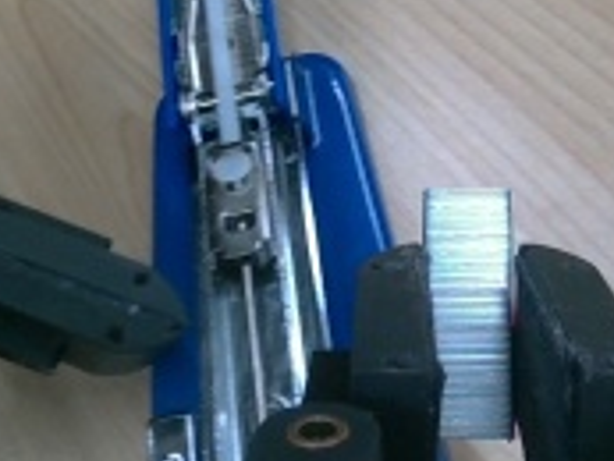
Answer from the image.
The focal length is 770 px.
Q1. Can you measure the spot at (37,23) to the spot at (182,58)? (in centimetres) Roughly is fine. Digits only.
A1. 8

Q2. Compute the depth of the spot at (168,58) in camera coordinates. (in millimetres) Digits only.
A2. 174

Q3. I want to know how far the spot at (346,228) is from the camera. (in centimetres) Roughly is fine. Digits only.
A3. 17

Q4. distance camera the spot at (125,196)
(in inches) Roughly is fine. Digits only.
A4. 8

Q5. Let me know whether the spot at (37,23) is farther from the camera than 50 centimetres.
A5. no

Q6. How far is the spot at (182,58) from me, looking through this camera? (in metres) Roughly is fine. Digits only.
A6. 0.17

